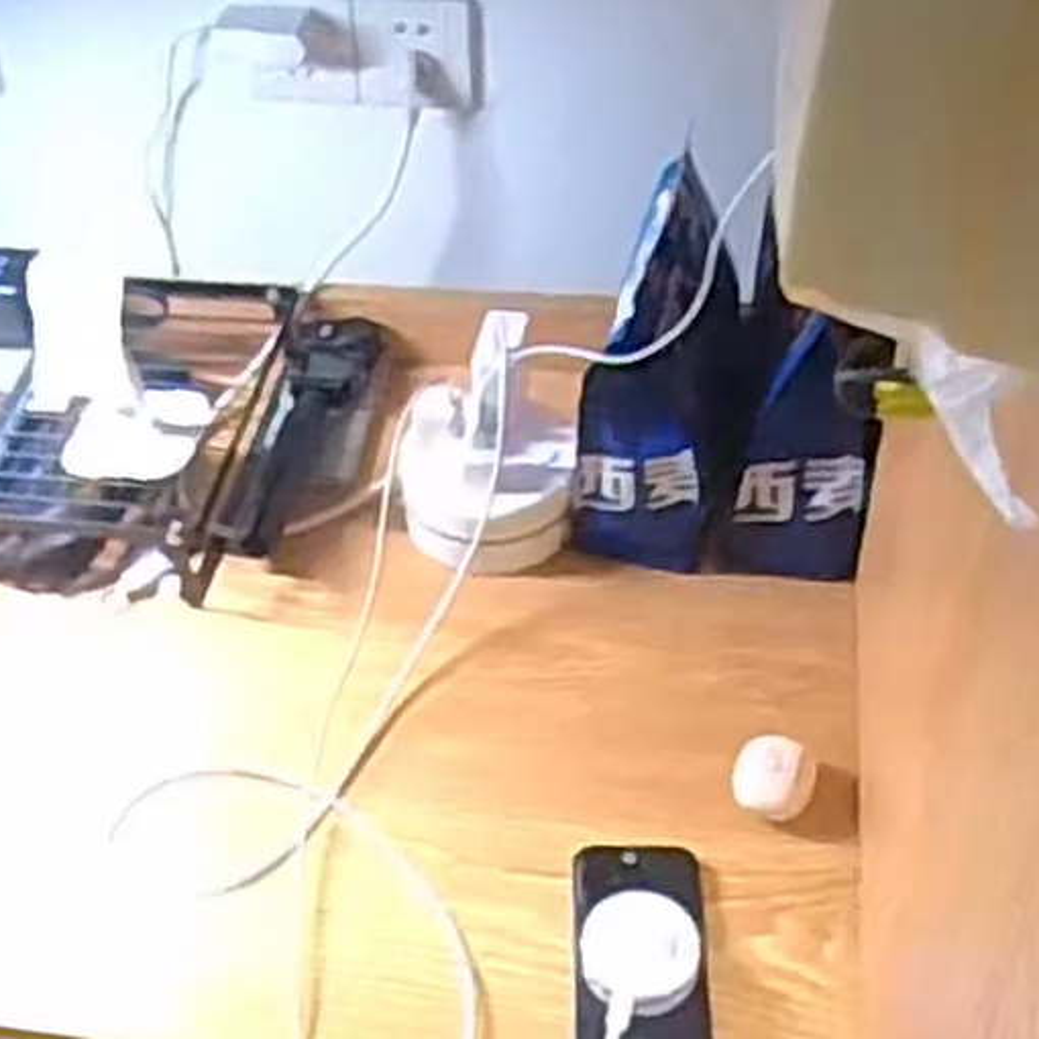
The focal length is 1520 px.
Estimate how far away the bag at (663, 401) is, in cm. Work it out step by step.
Opposite edges: (690, 145), (631, 563)
Real span ~ 26.3 cm
Apparent span = sqrt((690 - 631)**2 + (563 - 145)**2) = 422 px
Depth = focal length * real span / apparent span = 1520 * 26.3 / 422 = 94.7 cm
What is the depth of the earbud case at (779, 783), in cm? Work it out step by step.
Opposite edges: (774, 734), (774, 822)
Real span ~ 5.1 cm
Apparent span = 822 - 734 = 88 px
Depth = focal length * real span / apparent span = 1520 * 5.1 / 88 = 88.1 cm
